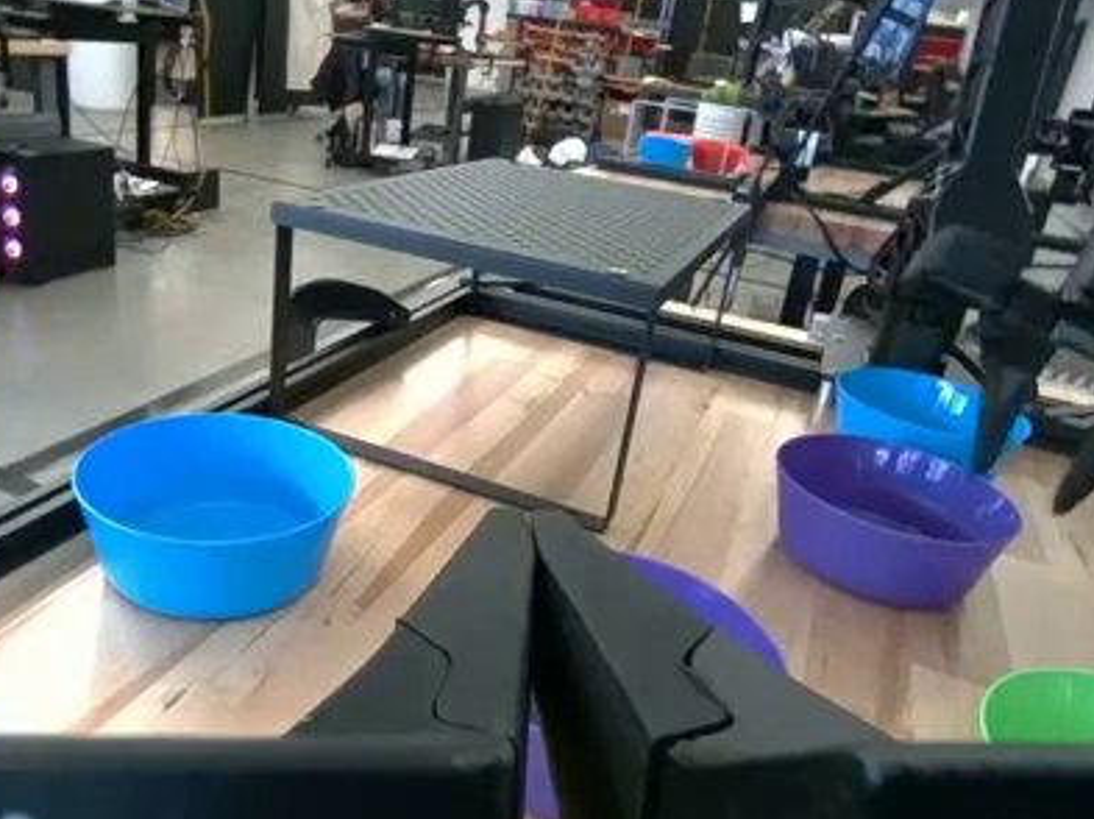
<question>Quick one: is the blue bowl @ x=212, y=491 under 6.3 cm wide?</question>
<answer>no</answer>
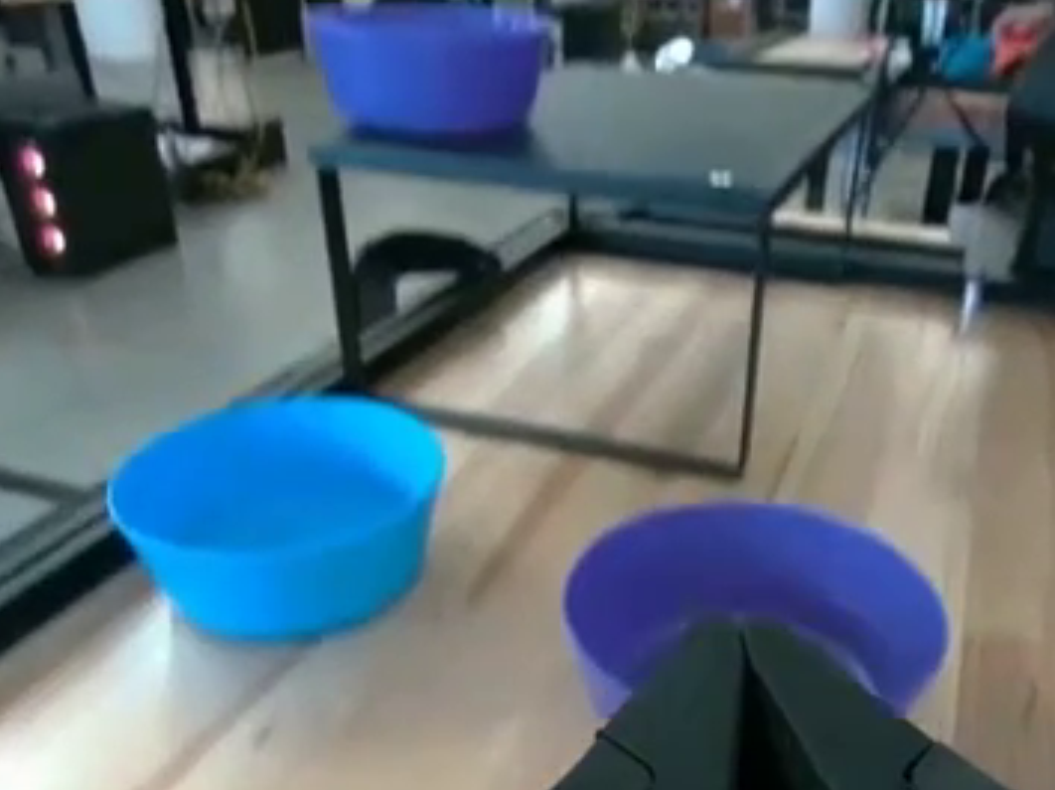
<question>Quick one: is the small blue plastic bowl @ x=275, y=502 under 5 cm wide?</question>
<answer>no</answer>
